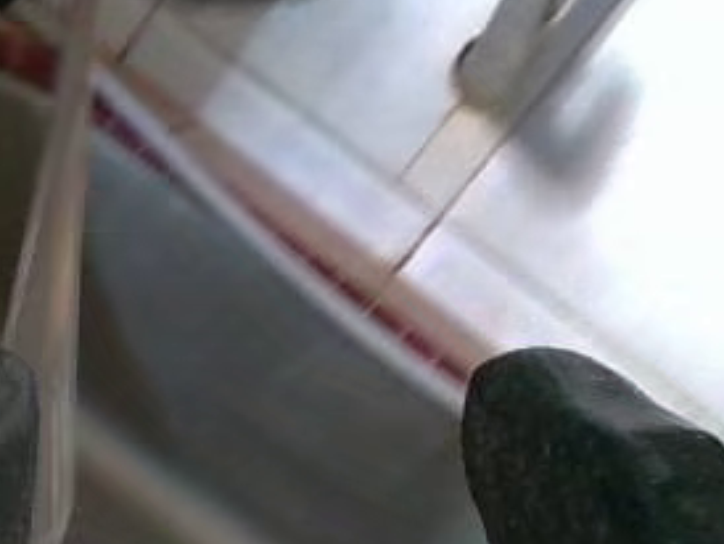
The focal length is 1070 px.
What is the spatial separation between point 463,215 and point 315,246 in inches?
3.47

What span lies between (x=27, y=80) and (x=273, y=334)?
168 mm

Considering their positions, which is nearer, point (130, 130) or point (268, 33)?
point (130, 130)

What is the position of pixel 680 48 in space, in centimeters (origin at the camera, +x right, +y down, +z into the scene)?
(14.8, -10.6, 54.2)

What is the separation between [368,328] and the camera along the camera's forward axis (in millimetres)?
496

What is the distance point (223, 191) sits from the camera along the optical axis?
1.655 ft

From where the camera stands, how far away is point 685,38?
541 mm

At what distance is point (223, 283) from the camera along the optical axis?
19.82 inches

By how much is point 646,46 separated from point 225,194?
0.21 metres

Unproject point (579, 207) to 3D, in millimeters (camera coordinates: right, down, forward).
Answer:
(107, -32, 563)

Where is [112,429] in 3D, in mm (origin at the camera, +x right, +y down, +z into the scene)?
(-127, 81, 525)

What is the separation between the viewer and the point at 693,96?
0.55 m

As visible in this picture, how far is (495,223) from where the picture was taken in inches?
22.45

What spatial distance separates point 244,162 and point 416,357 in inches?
5.74

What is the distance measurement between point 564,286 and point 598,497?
0.50 m

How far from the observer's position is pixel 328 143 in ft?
1.88

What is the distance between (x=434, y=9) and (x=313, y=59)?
6.6cm

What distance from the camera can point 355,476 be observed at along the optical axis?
20.18 inches

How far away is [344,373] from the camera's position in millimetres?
502
